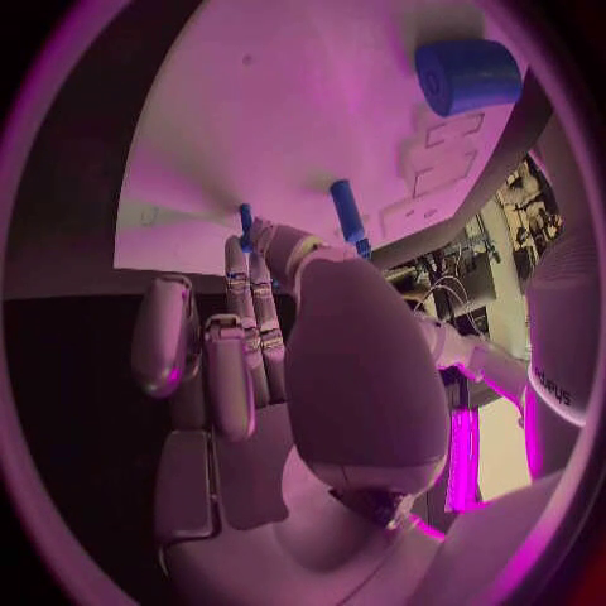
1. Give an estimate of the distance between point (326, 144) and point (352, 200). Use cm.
approx. 3.8 centimetres
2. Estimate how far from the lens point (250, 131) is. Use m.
approx. 0.072 metres
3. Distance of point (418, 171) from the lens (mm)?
approx. 106 millimetres
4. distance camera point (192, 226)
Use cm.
approx. 12.1 centimetres
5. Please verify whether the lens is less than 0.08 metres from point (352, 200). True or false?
false
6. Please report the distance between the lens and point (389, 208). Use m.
approx. 0.185 metres
